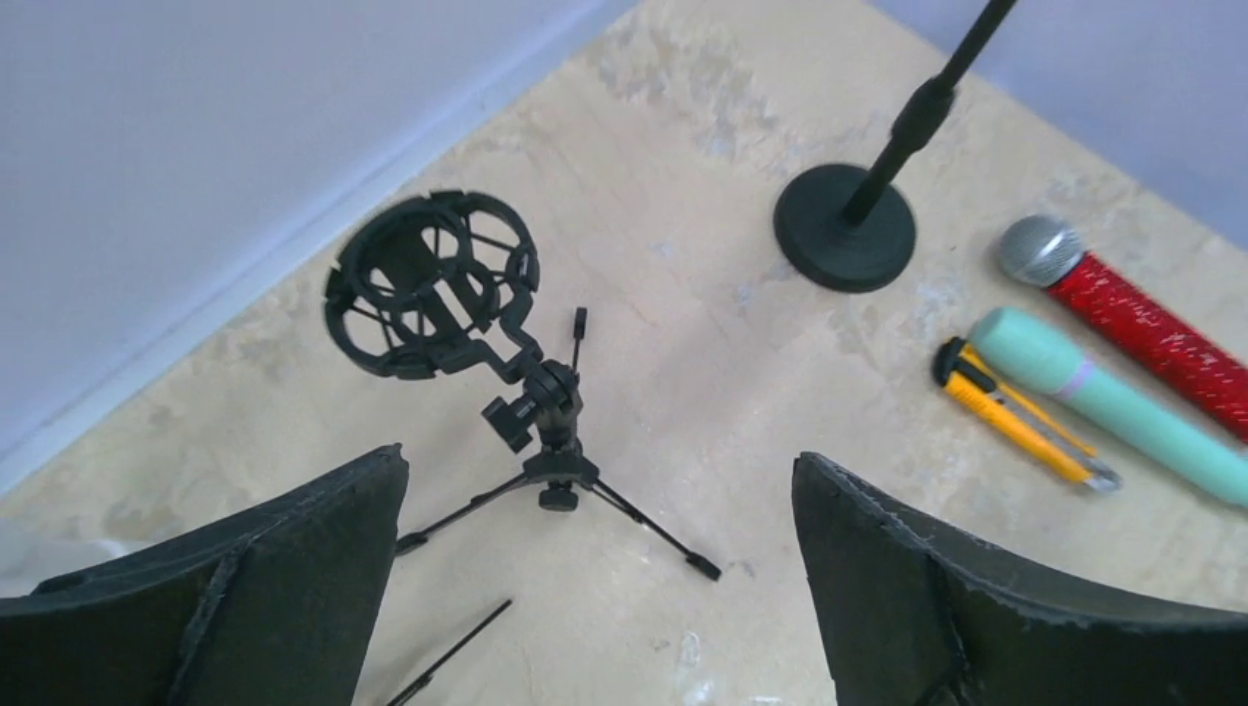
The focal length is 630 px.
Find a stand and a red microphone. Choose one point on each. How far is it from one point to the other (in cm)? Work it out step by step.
Stand: pixel (842, 221), depth: about 47.7 cm
Red microphone: pixel (1047, 258), depth: about 45.1 cm
Offset across the image: about 14.3 cm
Depth offset = 47.7 - 45.1 = 2.6 cm
Distance = sqrt(offset across the image^2 + depth offset^2) = sqrt(14.3^2 + 2.6^2) = 14.5 cm
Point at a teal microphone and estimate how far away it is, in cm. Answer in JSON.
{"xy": [1025, 349], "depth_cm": 42.8}
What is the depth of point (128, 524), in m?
0.383
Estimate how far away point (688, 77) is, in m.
0.539
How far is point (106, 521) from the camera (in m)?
0.382
